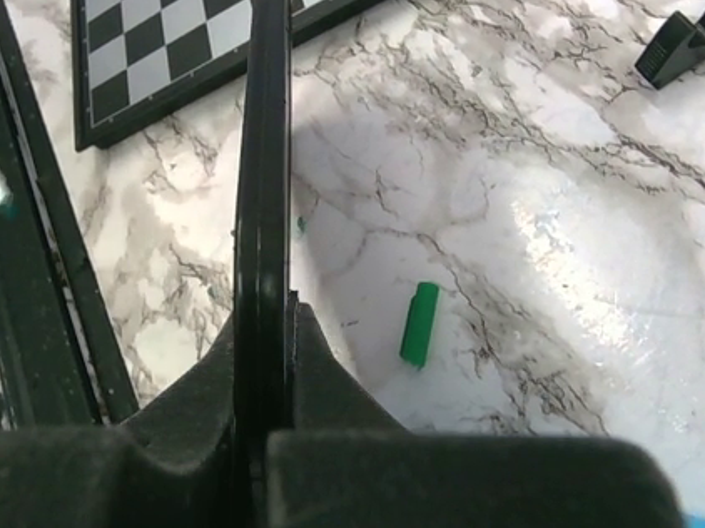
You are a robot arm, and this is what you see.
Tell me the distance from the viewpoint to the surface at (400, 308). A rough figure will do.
Somewhere near 34 centimeters.
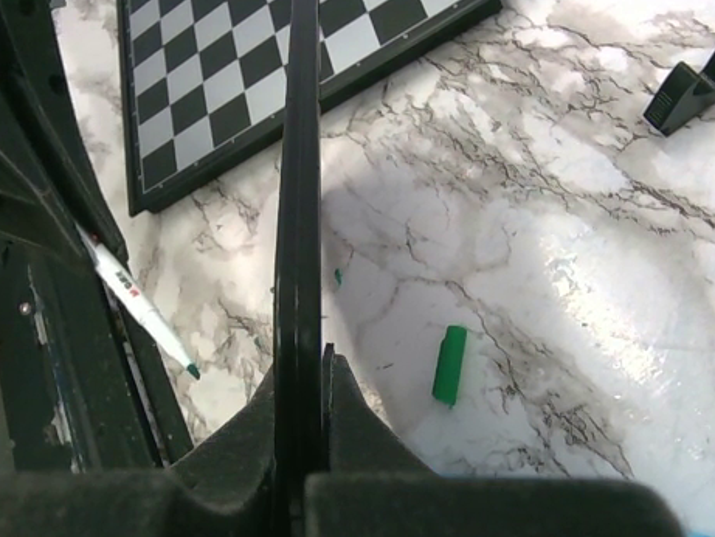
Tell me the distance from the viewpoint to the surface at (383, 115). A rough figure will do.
Somewhere near 41 centimeters.
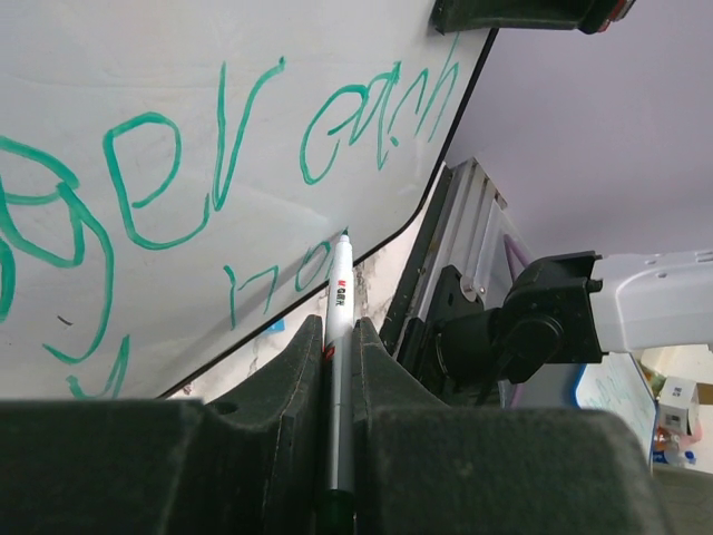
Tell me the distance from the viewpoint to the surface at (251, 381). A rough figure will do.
Somewhere near 9 centimeters.
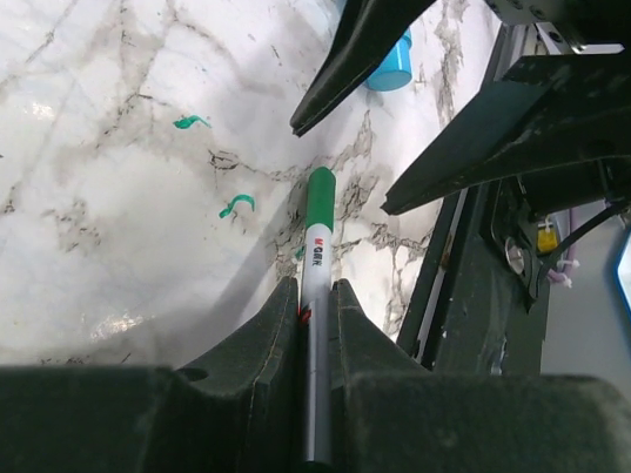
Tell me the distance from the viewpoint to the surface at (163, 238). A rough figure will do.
Somewhere near 15 centimeters.
